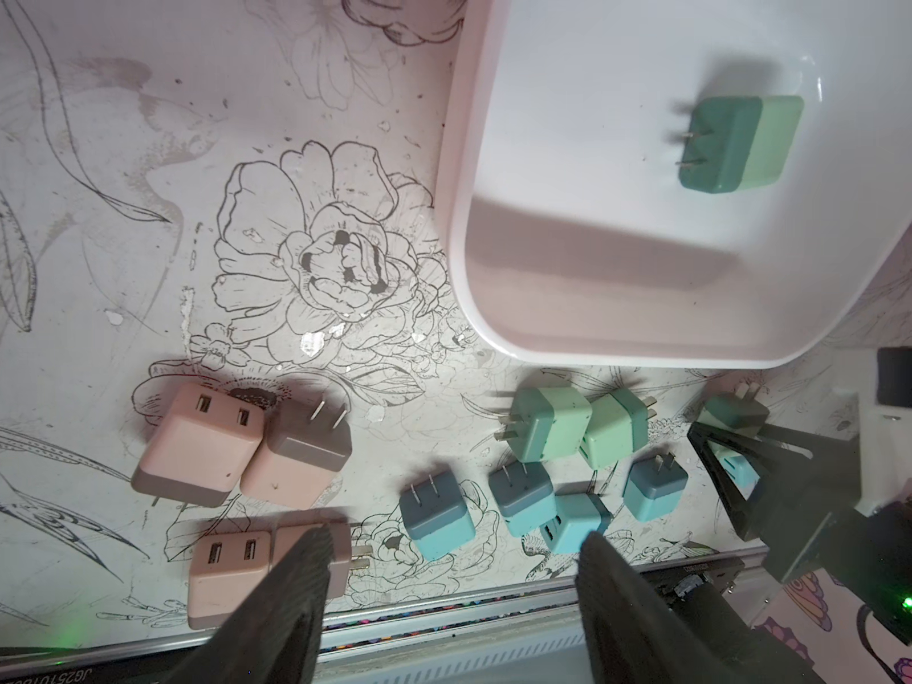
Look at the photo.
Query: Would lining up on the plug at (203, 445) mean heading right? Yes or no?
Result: No
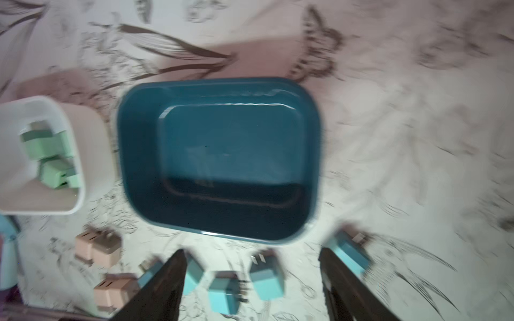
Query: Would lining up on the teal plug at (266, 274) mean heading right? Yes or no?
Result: Yes
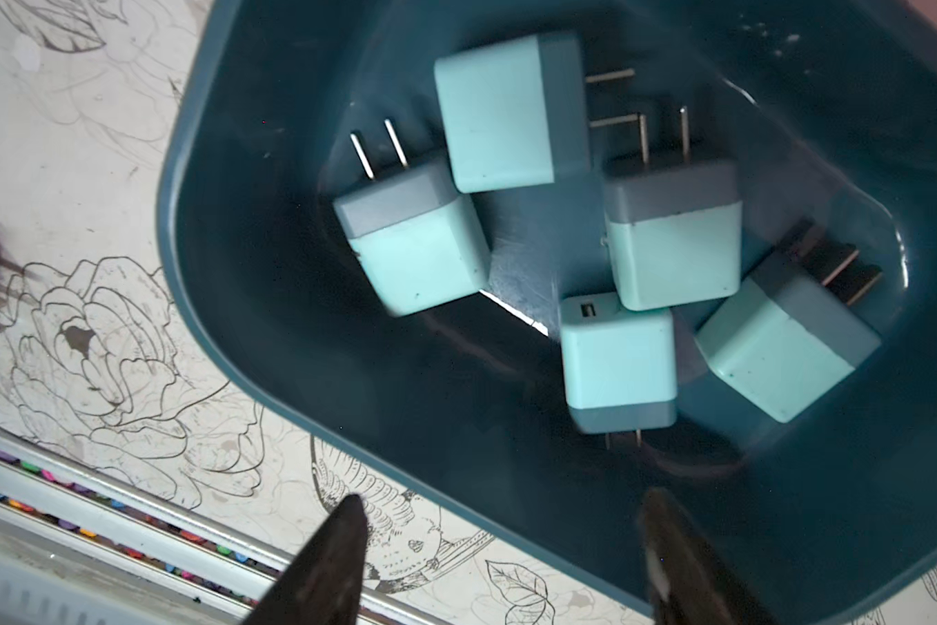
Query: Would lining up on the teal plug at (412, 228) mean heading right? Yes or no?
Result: No
